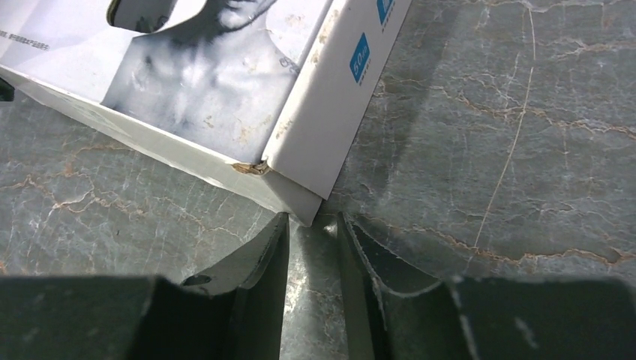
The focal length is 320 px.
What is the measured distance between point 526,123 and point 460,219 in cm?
4.9

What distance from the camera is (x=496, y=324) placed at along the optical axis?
31mm

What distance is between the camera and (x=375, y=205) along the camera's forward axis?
150 mm

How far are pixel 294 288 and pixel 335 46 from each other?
0.108m

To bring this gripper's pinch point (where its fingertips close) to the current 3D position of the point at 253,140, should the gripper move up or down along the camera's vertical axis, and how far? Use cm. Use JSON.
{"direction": "up", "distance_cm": 3.1}

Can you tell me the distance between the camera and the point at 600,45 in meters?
0.133

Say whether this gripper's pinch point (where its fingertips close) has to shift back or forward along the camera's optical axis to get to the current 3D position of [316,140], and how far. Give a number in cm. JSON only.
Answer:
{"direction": "back", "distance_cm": 2.1}

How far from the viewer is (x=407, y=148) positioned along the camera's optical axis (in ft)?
0.497

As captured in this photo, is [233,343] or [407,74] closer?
[233,343]

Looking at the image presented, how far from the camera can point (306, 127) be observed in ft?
0.388

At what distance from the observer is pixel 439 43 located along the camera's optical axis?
0.158 meters

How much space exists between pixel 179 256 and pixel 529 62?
20.0 cm

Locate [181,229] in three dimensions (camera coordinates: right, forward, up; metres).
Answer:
(-0.079, 0.188, -0.028)

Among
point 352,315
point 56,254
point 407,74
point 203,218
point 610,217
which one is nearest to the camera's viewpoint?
point 352,315

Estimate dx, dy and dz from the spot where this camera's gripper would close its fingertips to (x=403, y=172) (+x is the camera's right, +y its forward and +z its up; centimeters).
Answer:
(4.1, 0.0, 2.1)

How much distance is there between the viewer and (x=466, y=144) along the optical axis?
14.2 centimetres

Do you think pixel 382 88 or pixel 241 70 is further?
pixel 382 88

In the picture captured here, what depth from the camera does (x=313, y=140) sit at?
0.126 meters

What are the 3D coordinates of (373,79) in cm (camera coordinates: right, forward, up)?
(2.8, 15.9, 5.0)

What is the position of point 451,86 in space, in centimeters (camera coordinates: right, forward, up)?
(6.3, 15.1, 4.4)

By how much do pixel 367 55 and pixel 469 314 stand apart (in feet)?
0.434

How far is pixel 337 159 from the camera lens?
0.498 feet

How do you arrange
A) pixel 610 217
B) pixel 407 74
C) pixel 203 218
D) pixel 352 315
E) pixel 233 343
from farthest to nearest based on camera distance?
pixel 203 218 > pixel 407 74 > pixel 610 217 > pixel 352 315 > pixel 233 343

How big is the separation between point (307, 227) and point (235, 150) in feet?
0.207

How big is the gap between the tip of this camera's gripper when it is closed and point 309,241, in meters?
0.015

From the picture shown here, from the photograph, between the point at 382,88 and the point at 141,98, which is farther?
the point at 382,88

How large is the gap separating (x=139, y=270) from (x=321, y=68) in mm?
161
